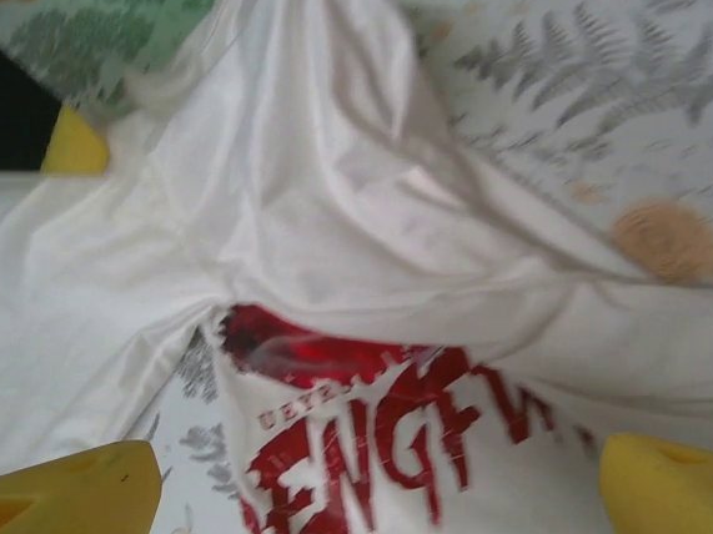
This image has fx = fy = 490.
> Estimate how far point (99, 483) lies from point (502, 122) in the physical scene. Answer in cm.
Just about 26 cm.
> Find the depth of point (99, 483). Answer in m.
It's 0.08 m away.
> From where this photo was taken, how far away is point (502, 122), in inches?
Estimated at 11 in.
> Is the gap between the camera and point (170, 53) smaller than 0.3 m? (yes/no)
No
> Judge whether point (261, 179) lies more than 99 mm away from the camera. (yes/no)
Yes
